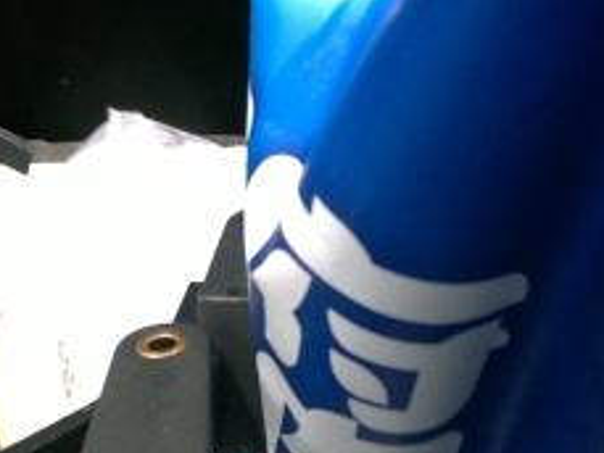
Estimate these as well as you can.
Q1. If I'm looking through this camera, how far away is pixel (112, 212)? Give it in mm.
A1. I'd say 429 mm.

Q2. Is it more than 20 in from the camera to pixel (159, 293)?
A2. no

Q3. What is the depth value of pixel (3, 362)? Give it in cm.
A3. I'd estimate 31.7 cm.

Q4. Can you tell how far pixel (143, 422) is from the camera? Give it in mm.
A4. It's about 61 mm away.

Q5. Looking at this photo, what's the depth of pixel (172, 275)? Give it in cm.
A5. Somewhere near 44.4 cm.

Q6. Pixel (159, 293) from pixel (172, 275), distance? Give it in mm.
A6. Close to 20 mm.

